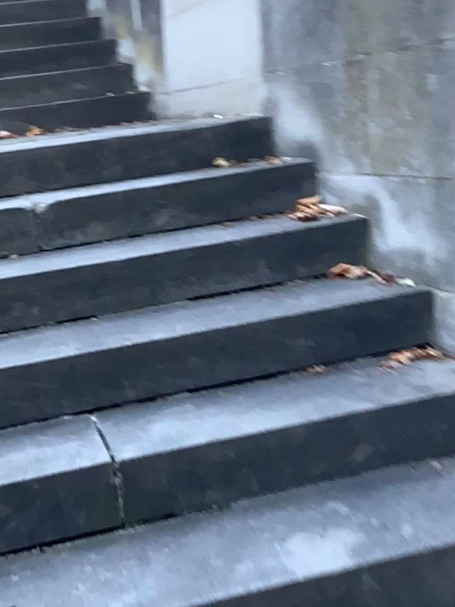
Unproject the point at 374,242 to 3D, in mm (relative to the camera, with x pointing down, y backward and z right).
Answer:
(-169, -2670, 407)

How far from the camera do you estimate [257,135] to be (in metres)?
3.16

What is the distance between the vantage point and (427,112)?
236 cm

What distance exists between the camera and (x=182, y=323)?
2.32 meters

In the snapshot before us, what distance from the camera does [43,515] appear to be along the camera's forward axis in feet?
6.16

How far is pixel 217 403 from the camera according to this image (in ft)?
7.15

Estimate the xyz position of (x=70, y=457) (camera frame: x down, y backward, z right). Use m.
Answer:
(0.32, -1.95, -0.32)

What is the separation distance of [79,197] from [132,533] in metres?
1.23

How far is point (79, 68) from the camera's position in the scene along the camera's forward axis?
4.91 meters

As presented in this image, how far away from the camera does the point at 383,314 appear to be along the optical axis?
237 cm

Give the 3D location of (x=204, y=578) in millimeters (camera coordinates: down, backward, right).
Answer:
(500, -1738, -42)

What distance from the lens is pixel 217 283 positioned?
258 cm

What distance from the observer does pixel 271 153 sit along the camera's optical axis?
3111mm

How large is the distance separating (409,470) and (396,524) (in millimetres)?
232
